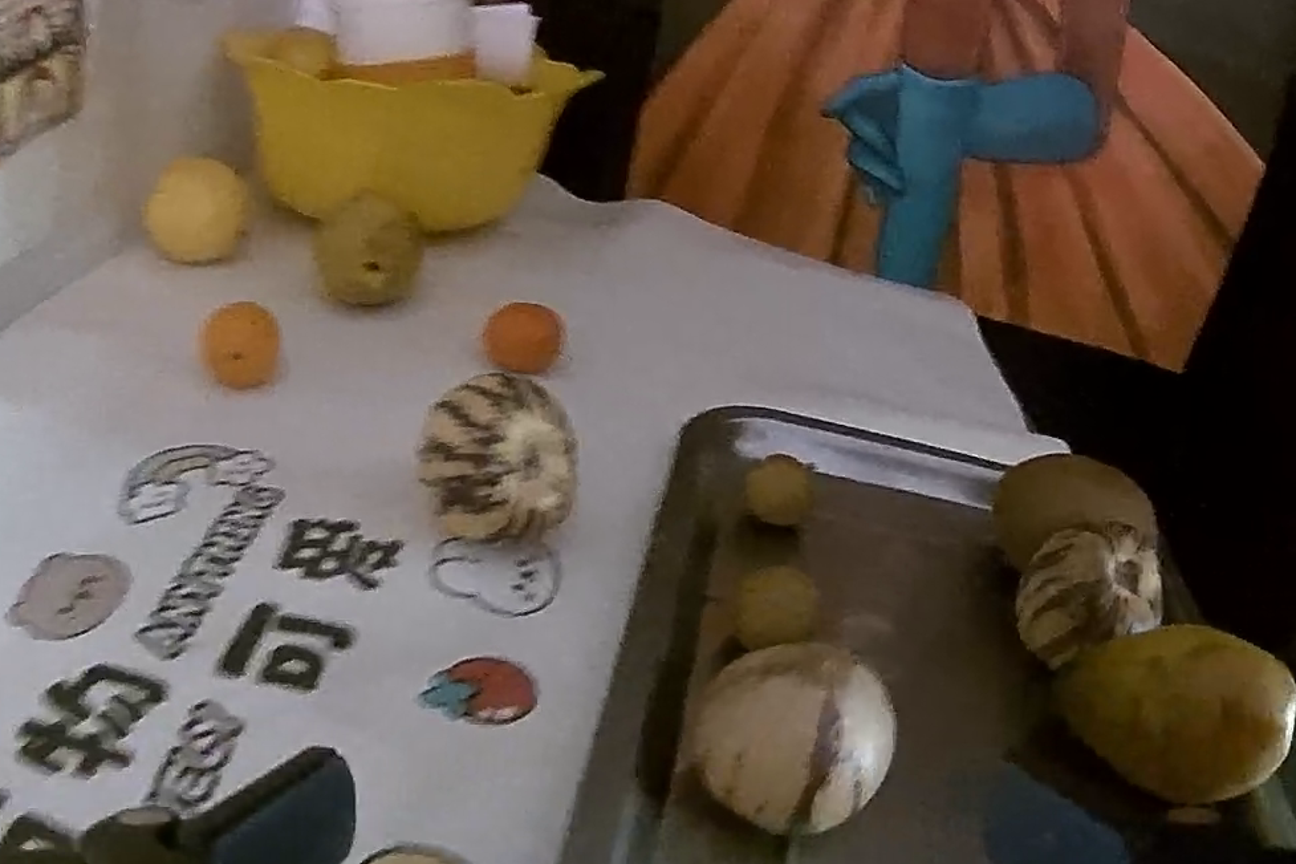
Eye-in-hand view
Question: After exchanging the positions of the striped melon at x=500, y=453 and the yellow fruit at x=198, y=201, would the camera see the yellow fruit at x=198, y=201 as the nearer of the two?
Answer: Yes

Question: Which side of the yellow fruit at x=198, y=201, right or left in the image, would need padding to protect it from a sideways knock against the orange dress at x=1112, y=248?
Answer: Right

Question: A cursor meant for the striped melon at x=500, y=453 was placed on the yellow fruit at x=198, y=201 by mistake. Which direction, as seen in this photo, corrects it: right or left?
Answer: Right

Question: When pixel columns are numbered from the right, which object has the smaller column index, the orange dress at x=1112, y=248 or the striped melon at x=500, y=453?
Answer: The orange dress

Question: If the yellow bowl at x=449, y=147 gets towed away from the middle of the image, which side goes first, left or right?
Answer: Left

Question: For an observer way out past the orange dress at x=1112, y=248 and the yellow fruit at x=198, y=201, facing the camera, which would be the foreground object, the yellow fruit at x=198, y=201 or the orange dress at x=1112, y=248?
Answer: The orange dress

